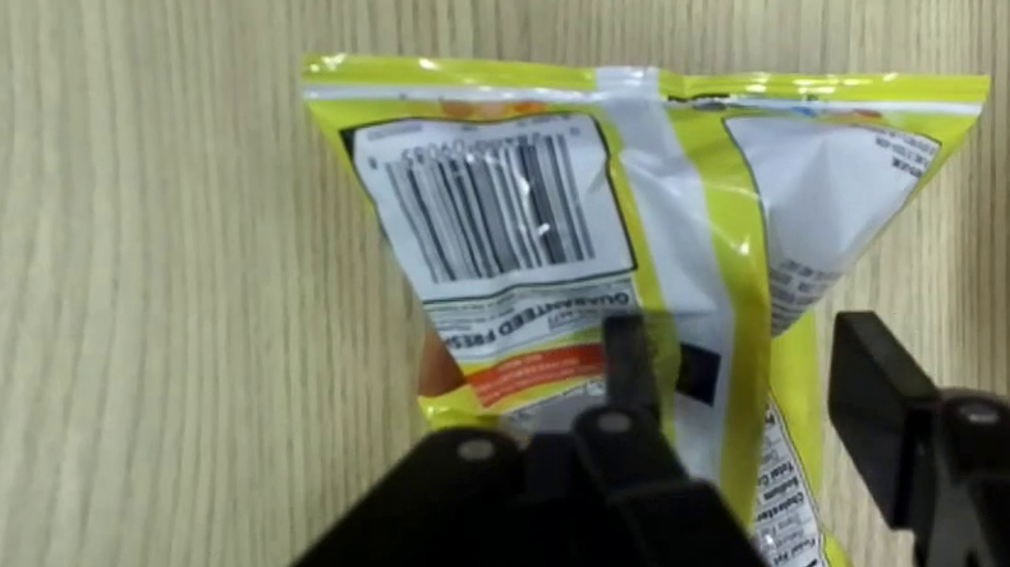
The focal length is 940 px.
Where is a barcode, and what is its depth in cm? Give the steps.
Location: (490, 198)
Edges: (408, 221), (578, 190)
Size in the image = √((578 - 408)² + (221 - 190)²) = 173 px
True size ≈ 3.0 cm
Distance = focal length · true size / size in the image = 940 · 3.0 / 173 = 16.3 cm
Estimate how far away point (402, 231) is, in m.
0.161
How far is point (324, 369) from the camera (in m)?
0.216
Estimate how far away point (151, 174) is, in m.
0.207
